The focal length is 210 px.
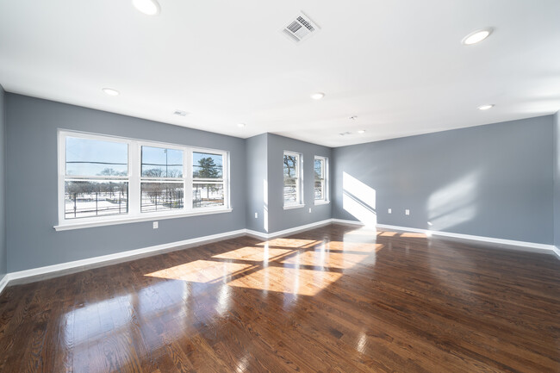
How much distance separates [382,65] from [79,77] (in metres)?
3.31

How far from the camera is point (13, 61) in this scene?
6.73ft

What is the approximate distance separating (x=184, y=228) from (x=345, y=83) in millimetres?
3858

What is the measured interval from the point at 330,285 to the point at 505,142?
4.71m

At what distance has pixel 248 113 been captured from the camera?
3533 mm

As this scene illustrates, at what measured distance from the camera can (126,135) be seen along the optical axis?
3.58 m

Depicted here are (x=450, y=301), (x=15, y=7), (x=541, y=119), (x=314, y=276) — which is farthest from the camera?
(x=541, y=119)

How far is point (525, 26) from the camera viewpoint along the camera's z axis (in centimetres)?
161

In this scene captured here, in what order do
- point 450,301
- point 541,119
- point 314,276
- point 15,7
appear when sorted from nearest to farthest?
1. point 15,7
2. point 450,301
3. point 314,276
4. point 541,119

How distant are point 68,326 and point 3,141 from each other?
251 cm

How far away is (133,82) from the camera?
247 cm

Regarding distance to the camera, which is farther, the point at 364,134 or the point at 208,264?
the point at 364,134

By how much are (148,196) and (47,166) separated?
1350 millimetres

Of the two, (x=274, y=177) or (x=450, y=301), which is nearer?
(x=450, y=301)

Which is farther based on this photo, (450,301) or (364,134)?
(364,134)

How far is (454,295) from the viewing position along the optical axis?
7.56ft

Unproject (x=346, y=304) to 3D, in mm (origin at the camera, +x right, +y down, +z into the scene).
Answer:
(691, 1222, 2162)

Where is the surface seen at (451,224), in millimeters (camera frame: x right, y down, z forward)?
(3912, 867, 4777)

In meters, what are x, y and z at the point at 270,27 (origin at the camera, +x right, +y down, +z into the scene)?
(-0.07, -1.25, 1.65)

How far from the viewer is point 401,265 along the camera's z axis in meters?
3.16

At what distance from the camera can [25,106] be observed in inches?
110

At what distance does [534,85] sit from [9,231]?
692 cm

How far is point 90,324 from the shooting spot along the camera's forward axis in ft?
6.14
